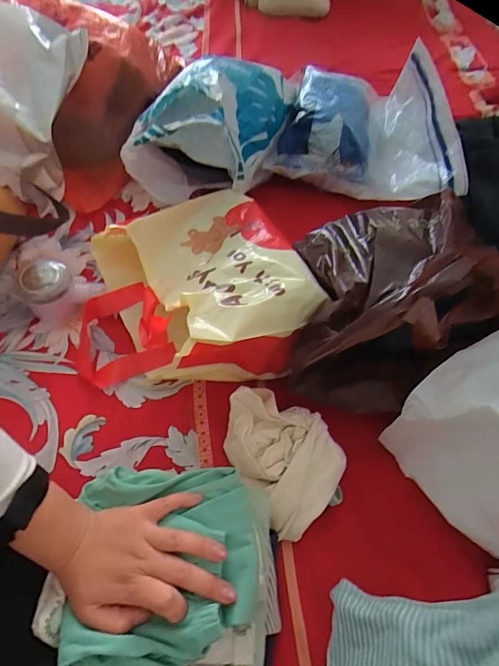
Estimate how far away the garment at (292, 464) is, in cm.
47.6
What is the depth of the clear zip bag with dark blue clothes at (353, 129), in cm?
71.9
